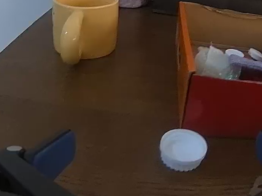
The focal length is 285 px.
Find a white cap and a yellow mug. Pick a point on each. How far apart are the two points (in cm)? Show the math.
White cap: at (183, 150), depth ≈ 23.8 cm
Yellow mug: at (87, 25), depth ≈ 36.0 cm
Offset across the image ≈ 17.2 cm
Depth offset = 36.0 - 23.8 = 12.2 cm
Total distance = √(offset across the image² + depth offset²) = √(17.2² + 12.2²) = 21.1 cm
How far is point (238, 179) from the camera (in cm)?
23.1
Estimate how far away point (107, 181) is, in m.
0.214
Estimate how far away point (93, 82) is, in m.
0.343
